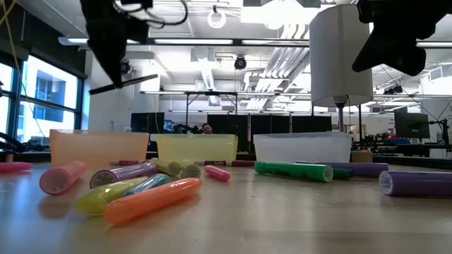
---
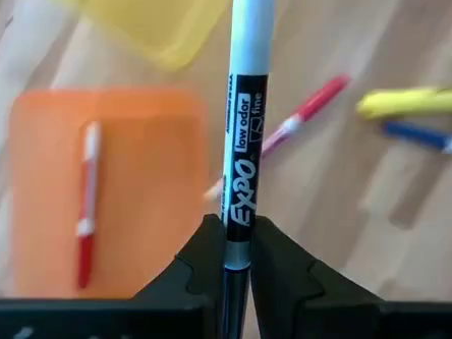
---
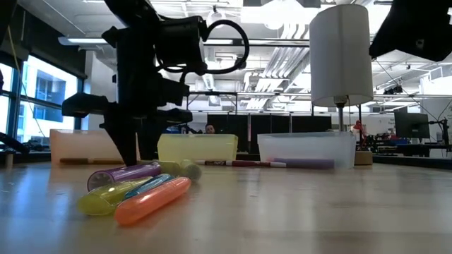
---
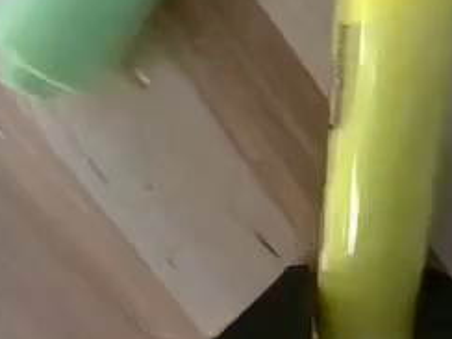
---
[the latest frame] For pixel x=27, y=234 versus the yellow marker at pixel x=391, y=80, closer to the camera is the yellow marker at pixel x=391, y=80.
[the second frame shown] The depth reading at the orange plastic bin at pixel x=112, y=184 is 26.4 centimetres.
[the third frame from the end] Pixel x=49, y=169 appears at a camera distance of 26.8 centimetres.
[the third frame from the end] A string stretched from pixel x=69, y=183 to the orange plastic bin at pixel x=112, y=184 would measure 3.7 centimetres.
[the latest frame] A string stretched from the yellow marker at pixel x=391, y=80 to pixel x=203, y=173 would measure 3.4 centimetres.
